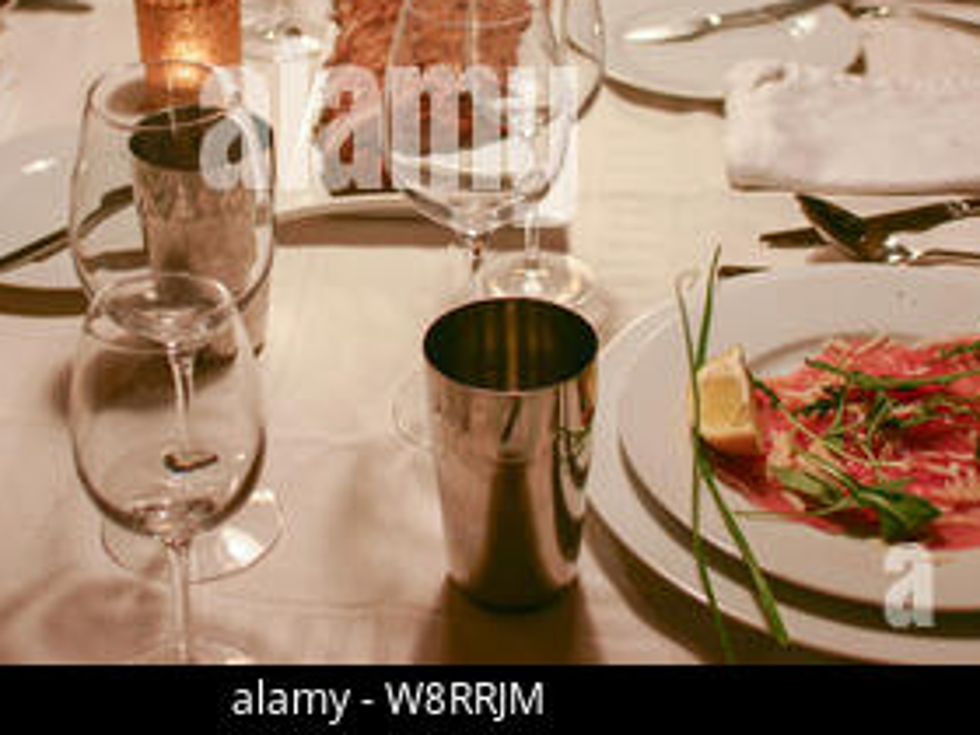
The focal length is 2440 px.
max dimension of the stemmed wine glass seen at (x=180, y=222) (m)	0.24
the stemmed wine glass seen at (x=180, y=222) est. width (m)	0.09
